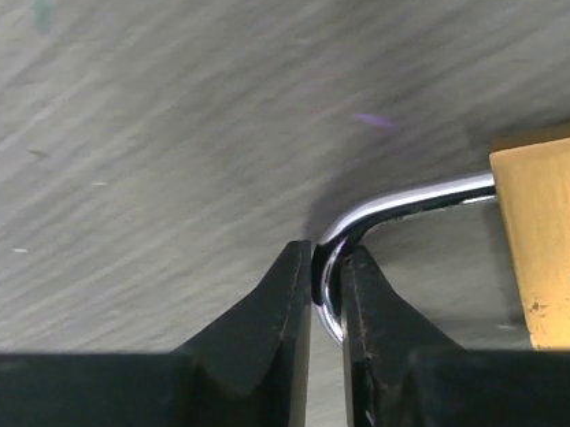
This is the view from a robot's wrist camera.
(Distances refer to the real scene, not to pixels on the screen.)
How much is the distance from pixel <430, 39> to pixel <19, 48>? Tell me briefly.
distance from pixel <430, 39> to pixel <19, 48> is roughly 10.6 cm
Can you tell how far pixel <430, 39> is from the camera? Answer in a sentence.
Seen from the camera, pixel <430, 39> lies at a depth of 12.0 cm.
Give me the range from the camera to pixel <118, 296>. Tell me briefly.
The depth of pixel <118, 296> is 18.9 cm.
